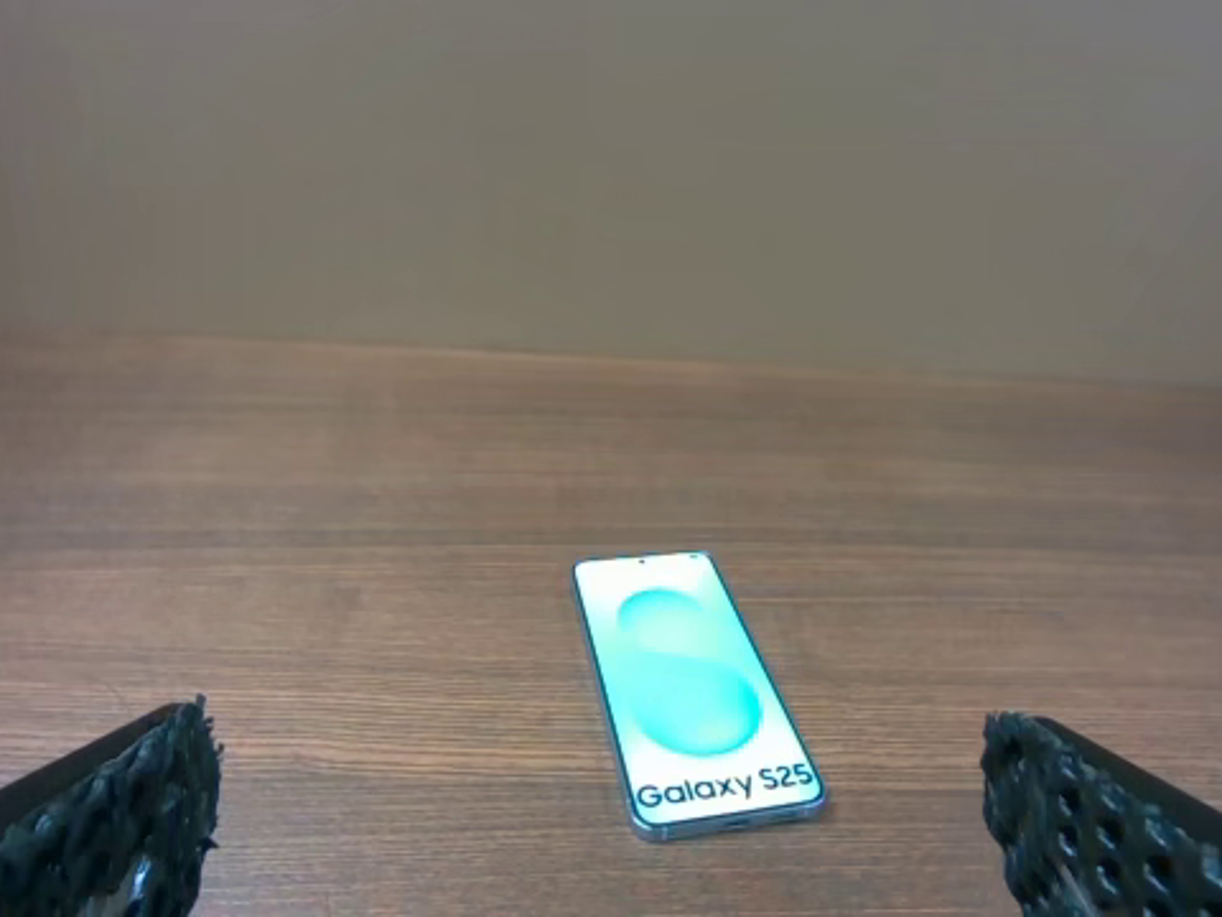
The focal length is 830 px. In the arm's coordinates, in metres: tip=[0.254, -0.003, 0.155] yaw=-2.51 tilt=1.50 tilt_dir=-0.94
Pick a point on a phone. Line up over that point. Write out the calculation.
Phone: at (721, 775)
Where the gripper would land: below the image
Gap right in the image ≈ 0.048 m
Gap up in the image ≈ 0.130 m
Image right, in the arm's axes = (cos(yaw), sin(yaw)) = (cos(-2.51), sin(-2.51)) = (-0.807, -0.590)
Image up, in the arm's axes = (-sin(yaw), cos(yaw)) = (0.590, -0.807)
Move = gap right × image right + gap up × image up = 0.048 × (-0.807, -0.590) + 0.130 × (0.590, -0.807) = (0.038, -0.133) m
Target = tip + move = (0.254, -0.003) + (0.038, -0.133) = (0.292, -0.136) m
Length of the move = √(0.038² + (-0.133)²) = 0.138 m
Lined up already (within 0.02 m)? 0.138 ≥ 0.02, so no
